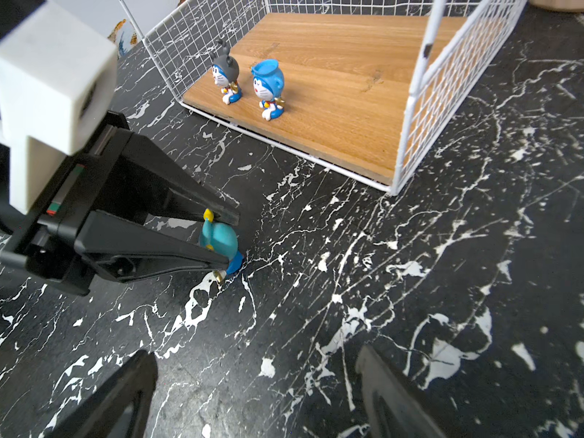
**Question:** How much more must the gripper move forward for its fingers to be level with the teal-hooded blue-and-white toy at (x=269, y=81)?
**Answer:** The teal-hooded blue-and-white toy at (x=269, y=81): 18.3cm.

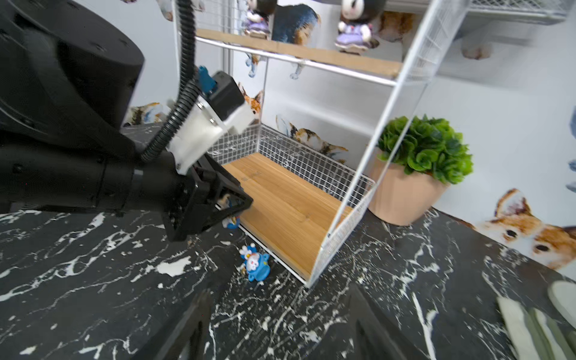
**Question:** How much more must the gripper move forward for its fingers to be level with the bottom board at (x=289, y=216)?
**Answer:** The bottom board at (x=289, y=216): 23.7cm.

